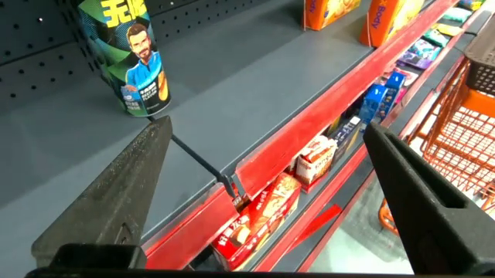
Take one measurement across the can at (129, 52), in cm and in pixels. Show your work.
Physical span ≈ 6.5 cm
Edges: (99, 63), (156, 43)
Span in pixels = √((156 - 99)² + (63 - 43)²) = 60 px
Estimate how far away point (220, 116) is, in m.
0.326
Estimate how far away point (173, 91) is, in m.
0.364
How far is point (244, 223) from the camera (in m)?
0.555
